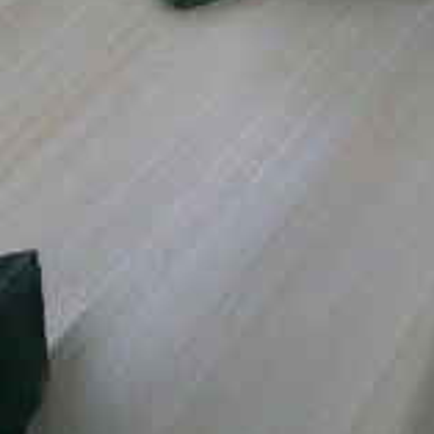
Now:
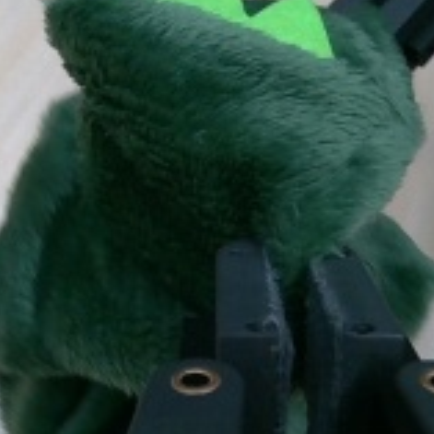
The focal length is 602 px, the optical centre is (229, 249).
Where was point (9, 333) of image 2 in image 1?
moved
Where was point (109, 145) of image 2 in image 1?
moved
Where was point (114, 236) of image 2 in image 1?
out of view
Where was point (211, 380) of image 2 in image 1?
on the gripper
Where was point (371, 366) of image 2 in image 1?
on the gripper
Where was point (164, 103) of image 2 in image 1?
moved
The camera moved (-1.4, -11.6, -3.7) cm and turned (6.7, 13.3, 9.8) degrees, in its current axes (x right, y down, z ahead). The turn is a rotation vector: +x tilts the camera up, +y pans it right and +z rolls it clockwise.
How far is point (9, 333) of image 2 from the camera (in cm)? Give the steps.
Match in image 1: it moved, so can't triangulate
Depth by eye ~ 12.4 cm
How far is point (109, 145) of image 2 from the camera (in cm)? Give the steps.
Match in image 1: it moved, so can't triangulate
Depth by eye ~ 10.7 cm
